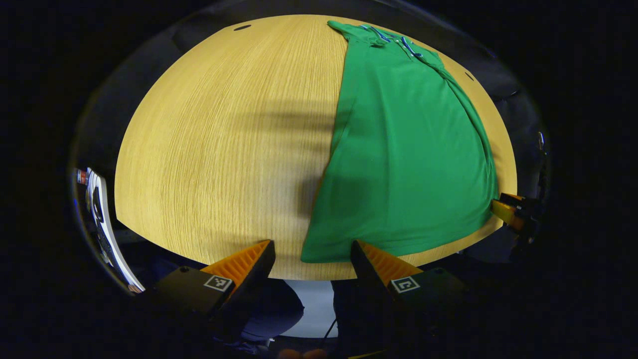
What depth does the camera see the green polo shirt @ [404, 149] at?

13.8cm

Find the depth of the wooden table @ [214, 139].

12.9cm

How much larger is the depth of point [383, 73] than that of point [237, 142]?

2.1cm

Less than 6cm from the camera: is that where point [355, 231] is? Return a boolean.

false

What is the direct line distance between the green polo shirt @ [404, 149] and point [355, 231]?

10.1cm

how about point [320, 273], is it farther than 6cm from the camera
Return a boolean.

true

